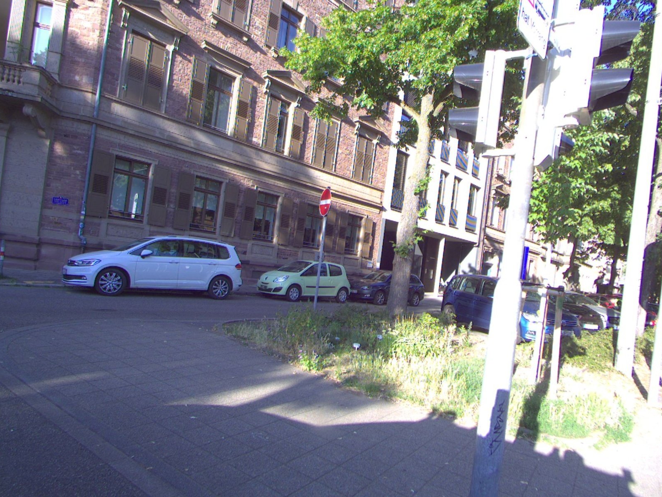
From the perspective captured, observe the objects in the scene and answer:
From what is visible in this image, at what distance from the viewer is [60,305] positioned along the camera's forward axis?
8.12 m

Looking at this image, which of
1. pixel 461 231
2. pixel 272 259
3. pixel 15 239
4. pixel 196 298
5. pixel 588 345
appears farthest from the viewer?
pixel 461 231

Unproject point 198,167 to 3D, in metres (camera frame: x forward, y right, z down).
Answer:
(15.55, -4.89, -2.87)

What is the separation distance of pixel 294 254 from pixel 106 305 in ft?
34.1

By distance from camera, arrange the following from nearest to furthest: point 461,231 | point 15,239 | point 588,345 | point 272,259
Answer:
point 588,345
point 15,239
point 272,259
point 461,231

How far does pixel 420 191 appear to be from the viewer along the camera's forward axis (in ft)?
33.2

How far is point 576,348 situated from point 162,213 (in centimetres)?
1321

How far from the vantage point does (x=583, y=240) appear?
13.8 meters

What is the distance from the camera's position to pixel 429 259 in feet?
99.3

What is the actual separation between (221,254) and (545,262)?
3691 centimetres

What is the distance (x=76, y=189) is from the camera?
43.2 feet

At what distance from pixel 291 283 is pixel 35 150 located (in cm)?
854

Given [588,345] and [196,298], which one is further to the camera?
[196,298]

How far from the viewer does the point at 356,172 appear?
21.0m

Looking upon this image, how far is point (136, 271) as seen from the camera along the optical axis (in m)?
10.6

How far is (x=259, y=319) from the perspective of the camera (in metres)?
9.65

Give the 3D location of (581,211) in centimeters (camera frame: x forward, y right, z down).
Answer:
(543, 345, -49)

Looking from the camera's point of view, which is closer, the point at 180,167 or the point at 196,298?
the point at 196,298

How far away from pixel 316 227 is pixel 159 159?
26.3 feet

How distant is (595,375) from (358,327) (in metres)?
4.33

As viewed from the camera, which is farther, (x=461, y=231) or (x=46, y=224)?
(x=461, y=231)

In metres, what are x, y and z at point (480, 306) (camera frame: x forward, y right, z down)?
(10.90, 4.10, 1.53)

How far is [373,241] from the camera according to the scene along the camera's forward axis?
72.9 feet
